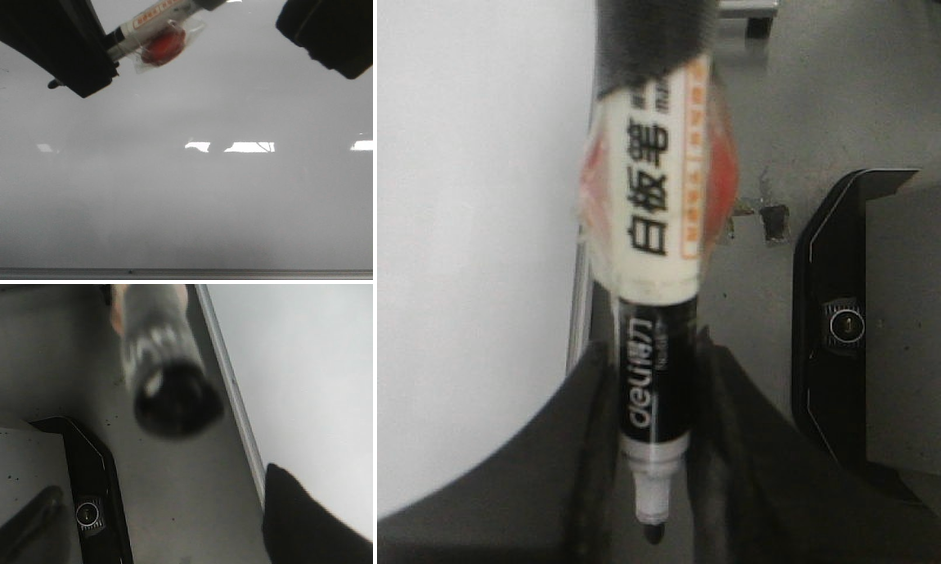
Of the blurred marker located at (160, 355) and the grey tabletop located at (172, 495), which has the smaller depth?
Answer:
The blurred marker.
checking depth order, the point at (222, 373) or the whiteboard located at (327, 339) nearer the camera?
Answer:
The whiteboard located at (327, 339).
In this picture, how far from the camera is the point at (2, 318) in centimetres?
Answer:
119.1 centimetres.
